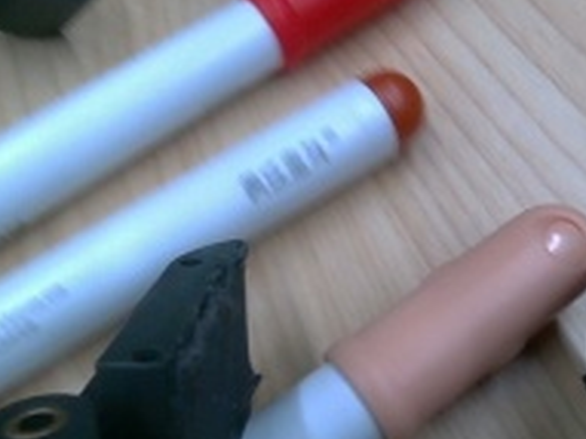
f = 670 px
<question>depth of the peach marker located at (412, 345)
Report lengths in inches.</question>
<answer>Around 3.7in.</answer>
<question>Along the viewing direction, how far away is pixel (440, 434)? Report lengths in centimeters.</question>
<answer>The depth is 10.0cm.</answer>
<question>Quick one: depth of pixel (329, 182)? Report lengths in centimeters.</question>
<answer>Depth: 11.0cm.</answer>
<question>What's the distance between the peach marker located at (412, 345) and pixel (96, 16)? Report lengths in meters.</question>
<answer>Looks like 0.100m.</answer>
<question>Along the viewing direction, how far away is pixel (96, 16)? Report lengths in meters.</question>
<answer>0.148m.</answer>
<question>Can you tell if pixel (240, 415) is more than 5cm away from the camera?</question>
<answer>Yes</answer>
